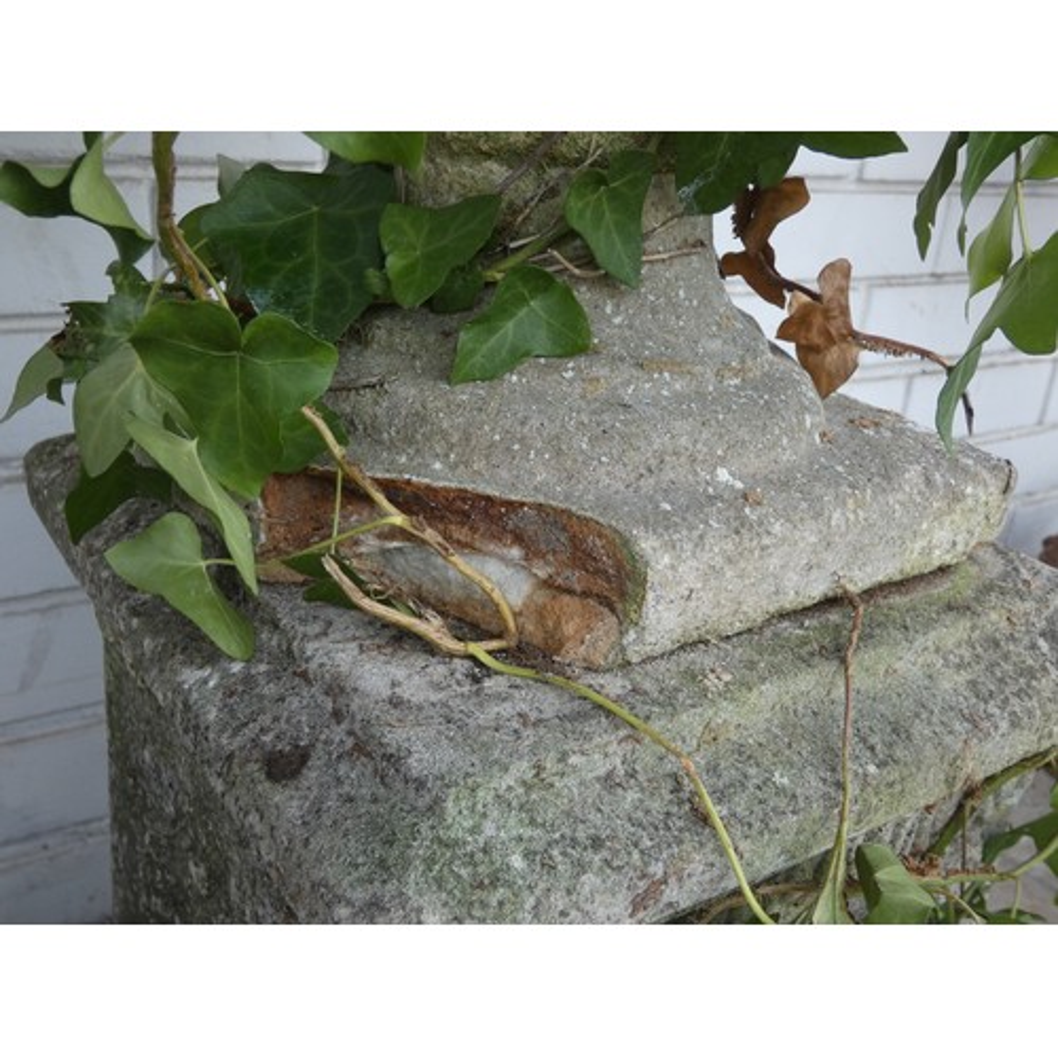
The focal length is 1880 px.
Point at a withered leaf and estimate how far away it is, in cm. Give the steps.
Pixel: (824, 331)
Opposite edges: (824, 396), (832, 261)
Span in the image = √((832 - 824)² + (396 - 261)²) = 135 px
Physical span ≈ 6.2 cm
Distance from the camera = focal length × physical span / span in the image = 1880 × 6.2 / 135 = 86.3 cm
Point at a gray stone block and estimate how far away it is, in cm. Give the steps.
Pixel: (652, 468)
Opposite edges: (354, 443), (1001, 506)
Span in the image = √((1001 - 354)² + (506 - 443)²) = 650 px
Physical span ≈ 26.5 cm
Distance from the camera = focal length × physical span / span in the image = 1880 × 26.5 / 650 = 76.6 cm
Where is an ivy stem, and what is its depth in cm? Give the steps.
Pixel: (657, 741)
Opposite edges: (468, 644), (773, 919)
Span in the image = √((773 - 468)² + (919 - 644)²) = 411 px
Physical span ≈ 15.6 cm
Distance from the camera = focal length × physical span / span in the image = 1880 × 15.6 / 411 = 71.4 cm
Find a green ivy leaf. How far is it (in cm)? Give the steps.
Pixel: (235, 381)
Opposite edges: (159, 303), (282, 462)
Span in the image = √((282 - 159)² + (462 - 303)²) = 201 px
Physical span ≈ 7.3 cm
Distance from the camera = focal length × physical span / span in the image = 1880 × 7.3 / 201 = 68.3 cm
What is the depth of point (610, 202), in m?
0.753
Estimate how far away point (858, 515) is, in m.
0.790
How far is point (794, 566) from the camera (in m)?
0.772
